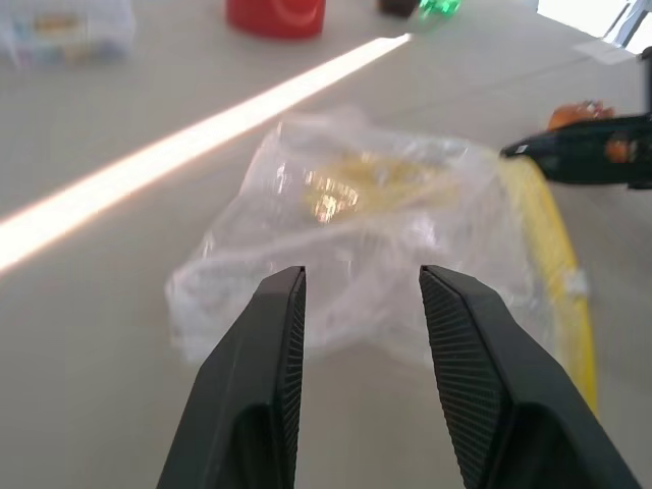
3D dist point 634,149 to point 180,188 (mm): 286
viewer distance to point 180,188 (mm): 251
nearer item, point 464,466 vs point 77,199: point 464,466
camera distance point 634,149 minus point 214,384 (mm): 190
camera-to-point 455,342 distance (mm): 75
point 99,22 depth value (mm): 352
